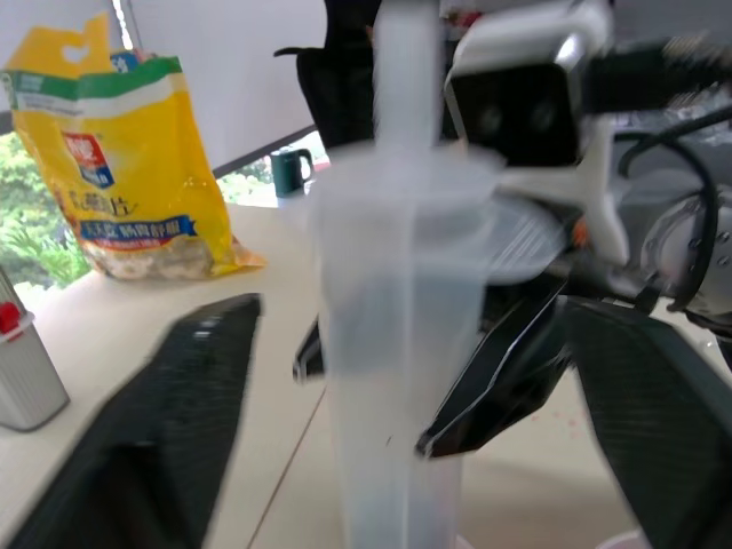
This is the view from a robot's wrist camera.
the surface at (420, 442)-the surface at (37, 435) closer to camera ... surface at (420, 442)
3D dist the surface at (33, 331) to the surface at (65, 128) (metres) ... 0.23
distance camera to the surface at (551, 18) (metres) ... 0.13
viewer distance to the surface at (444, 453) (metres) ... 0.09
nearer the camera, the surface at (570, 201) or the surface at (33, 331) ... surface at (570, 201)
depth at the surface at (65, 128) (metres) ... 0.46
